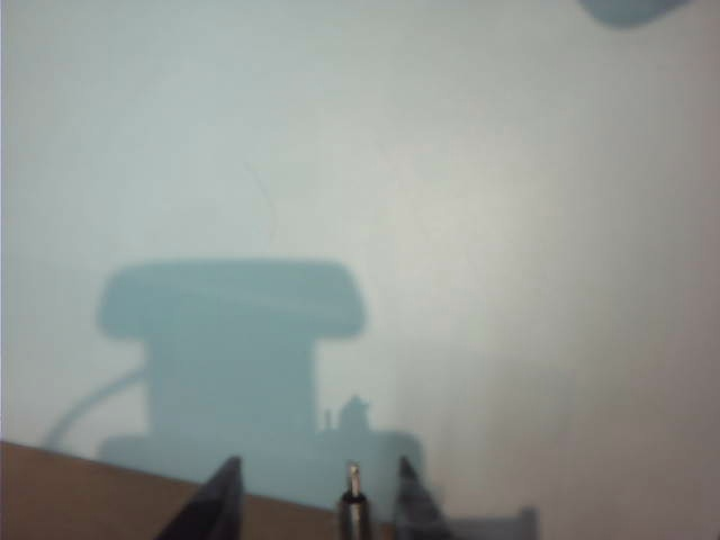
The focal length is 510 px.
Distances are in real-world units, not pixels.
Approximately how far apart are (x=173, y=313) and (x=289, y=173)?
2.33 inches

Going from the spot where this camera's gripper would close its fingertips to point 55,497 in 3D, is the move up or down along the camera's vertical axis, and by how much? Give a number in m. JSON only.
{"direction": "down", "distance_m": 0.027}

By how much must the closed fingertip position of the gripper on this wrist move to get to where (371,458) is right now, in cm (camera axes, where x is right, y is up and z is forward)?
(1.0, -2.5, 7.6)

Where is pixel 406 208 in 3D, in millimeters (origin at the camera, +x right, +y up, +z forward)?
(12, 20, 165)

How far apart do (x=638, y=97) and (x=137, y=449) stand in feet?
0.651

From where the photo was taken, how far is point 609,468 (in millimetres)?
171

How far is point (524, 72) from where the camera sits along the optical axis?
0.162m

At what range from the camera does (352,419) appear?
0.170 m

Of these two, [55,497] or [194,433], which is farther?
[194,433]

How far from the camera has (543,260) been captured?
0.166 m

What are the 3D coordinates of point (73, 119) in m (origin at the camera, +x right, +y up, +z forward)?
(-0.094, 0.048, 0.162)

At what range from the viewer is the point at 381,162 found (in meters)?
0.164

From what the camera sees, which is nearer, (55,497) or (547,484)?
(55,497)

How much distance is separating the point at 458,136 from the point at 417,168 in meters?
0.016

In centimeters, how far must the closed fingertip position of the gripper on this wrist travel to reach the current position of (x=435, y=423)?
8.2

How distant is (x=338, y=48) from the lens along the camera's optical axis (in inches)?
6.34

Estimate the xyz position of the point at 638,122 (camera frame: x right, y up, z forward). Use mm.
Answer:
(85, 47, 163)

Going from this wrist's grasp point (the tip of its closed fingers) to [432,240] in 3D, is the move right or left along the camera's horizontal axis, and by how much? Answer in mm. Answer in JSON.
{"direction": "right", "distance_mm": 30}

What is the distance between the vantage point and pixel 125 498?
0.155m

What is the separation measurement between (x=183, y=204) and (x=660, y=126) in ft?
0.506

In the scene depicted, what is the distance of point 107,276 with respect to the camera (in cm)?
16.6

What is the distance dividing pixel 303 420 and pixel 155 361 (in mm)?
52

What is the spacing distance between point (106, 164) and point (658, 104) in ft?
0.579

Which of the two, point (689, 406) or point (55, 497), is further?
point (689, 406)

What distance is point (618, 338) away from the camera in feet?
0.551
